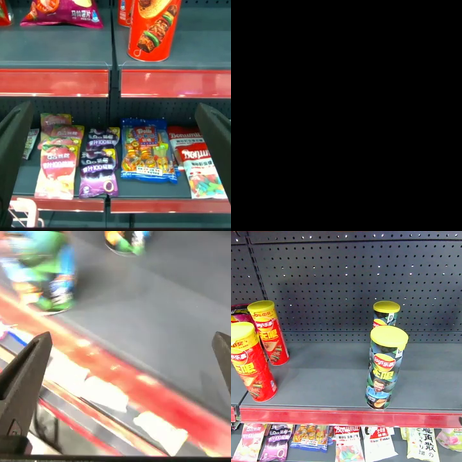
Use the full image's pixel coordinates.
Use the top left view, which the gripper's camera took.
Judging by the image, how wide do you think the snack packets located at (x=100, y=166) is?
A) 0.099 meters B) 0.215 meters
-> A
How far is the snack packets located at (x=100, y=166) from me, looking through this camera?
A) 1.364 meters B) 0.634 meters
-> B
